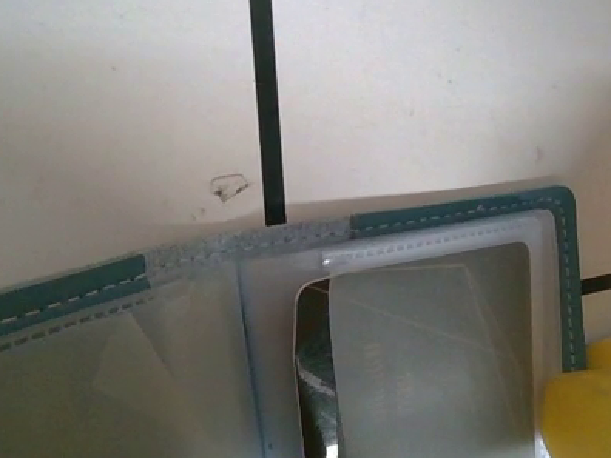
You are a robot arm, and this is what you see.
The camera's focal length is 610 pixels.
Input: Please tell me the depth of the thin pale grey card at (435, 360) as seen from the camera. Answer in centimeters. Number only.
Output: 12.3
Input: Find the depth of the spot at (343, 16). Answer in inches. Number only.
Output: 4.4
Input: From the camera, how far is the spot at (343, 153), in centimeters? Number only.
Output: 11.4
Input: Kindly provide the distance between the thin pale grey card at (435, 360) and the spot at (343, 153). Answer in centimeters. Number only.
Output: 4.6
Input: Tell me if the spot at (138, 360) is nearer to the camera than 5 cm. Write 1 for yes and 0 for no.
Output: 0
